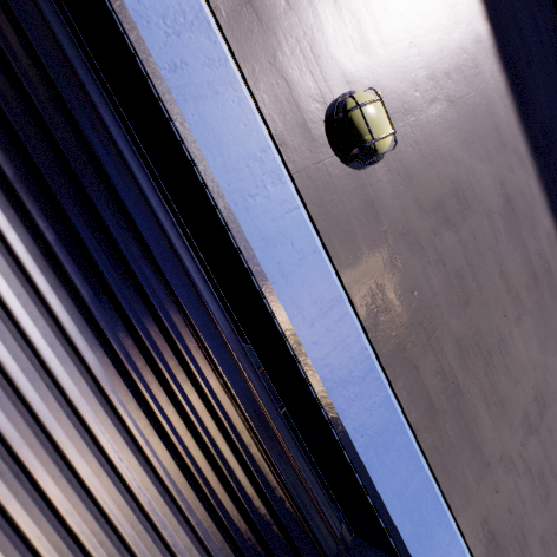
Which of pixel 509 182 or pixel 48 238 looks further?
pixel 509 182

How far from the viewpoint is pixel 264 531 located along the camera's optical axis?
2161 millimetres

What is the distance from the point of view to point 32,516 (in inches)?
63.1

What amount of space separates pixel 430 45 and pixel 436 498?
11.3 ft

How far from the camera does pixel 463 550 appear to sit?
2.58 meters

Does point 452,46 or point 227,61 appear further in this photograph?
point 452,46

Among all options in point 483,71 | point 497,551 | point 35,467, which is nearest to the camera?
point 35,467

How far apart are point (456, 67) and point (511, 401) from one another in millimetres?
2895

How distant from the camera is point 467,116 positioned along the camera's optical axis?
3.30 meters

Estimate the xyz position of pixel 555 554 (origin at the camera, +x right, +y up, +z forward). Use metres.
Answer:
(2.45, -2.44, 3.24)

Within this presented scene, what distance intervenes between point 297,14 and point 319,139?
0.78 meters

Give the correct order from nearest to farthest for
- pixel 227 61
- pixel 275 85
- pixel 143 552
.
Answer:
pixel 143 552
pixel 227 61
pixel 275 85

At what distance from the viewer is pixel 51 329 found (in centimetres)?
174

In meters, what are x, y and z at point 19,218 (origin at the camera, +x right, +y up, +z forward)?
(-1.17, 0.27, 1.73)

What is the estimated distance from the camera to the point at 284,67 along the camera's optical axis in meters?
2.25

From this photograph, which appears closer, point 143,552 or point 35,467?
point 35,467

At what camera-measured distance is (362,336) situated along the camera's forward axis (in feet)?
7.61

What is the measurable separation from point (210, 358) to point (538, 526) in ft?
10.7

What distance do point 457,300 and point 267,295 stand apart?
171 centimetres

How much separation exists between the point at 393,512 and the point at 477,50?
393 cm

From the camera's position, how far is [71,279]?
1807 millimetres

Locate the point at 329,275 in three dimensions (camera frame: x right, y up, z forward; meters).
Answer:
(0.31, 0.01, 2.23)

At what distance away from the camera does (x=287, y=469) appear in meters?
2.31
